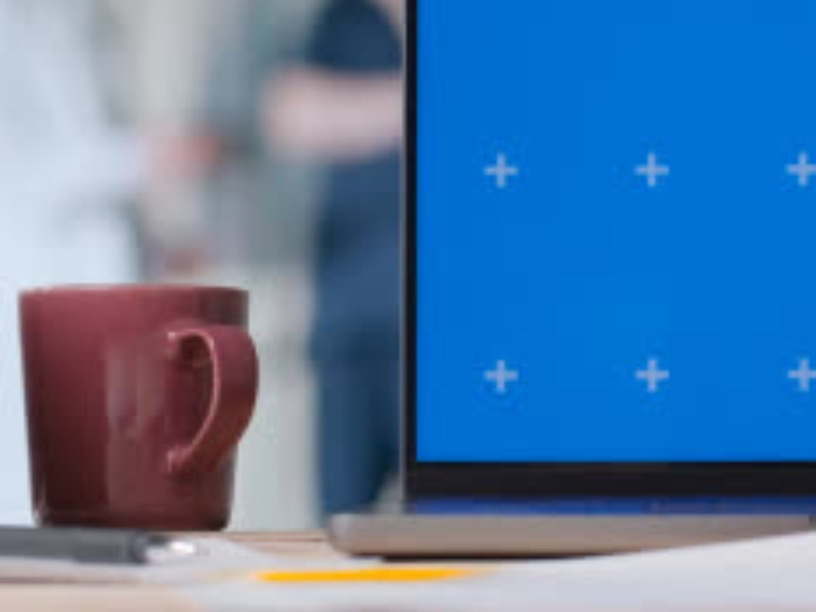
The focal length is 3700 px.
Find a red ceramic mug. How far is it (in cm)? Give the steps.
Location: (134, 403)
Endpoints: (120, 526), (148, 285)
Apparent span = √((148 − 120)² + (526 − 285)²) = 243 px
Physical span ≈ 9.6 cm
Depth = focal length × physical span ÷ apparent span = 3700 × 9.6 ÷ 243 = 146.2 cm
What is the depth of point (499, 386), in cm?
140.0
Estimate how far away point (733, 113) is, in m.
1.42
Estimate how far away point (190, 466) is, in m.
1.46
